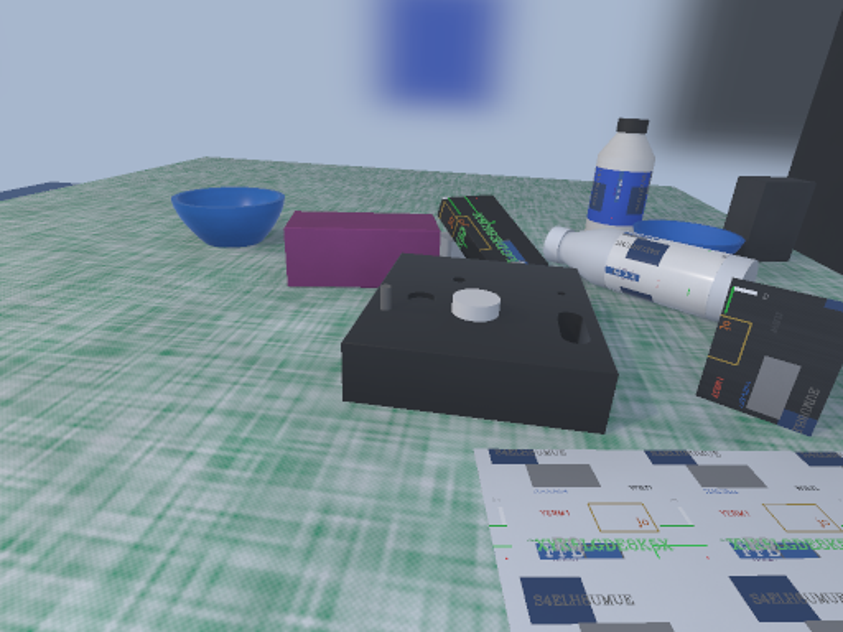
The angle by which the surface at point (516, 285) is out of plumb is 90°.
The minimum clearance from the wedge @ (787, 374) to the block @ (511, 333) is 0.053 m.
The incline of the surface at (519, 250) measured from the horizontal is 24°.
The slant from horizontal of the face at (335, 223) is 2°.
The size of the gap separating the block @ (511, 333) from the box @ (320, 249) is 0.012 m.
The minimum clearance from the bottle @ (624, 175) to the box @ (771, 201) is 0.077 m.
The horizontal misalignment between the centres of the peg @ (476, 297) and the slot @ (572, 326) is 0.050 m.
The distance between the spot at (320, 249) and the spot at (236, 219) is 0.112 m.
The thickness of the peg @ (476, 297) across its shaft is 0.025 m.
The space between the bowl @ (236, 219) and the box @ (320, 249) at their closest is 0.049 m.
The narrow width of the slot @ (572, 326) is 0.014 m.
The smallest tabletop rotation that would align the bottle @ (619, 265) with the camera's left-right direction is 46°.
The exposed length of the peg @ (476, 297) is 0.008 m.
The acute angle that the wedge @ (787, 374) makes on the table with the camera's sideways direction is 50°.
